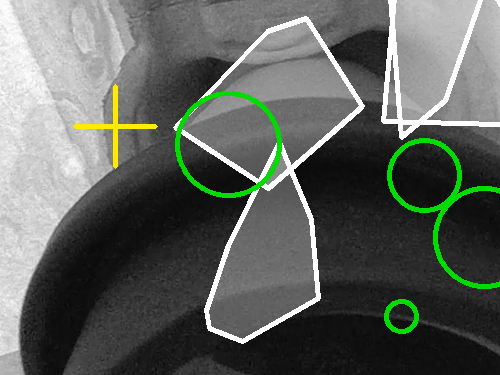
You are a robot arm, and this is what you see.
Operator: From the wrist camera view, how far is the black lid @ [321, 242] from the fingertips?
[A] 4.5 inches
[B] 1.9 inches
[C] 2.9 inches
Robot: B
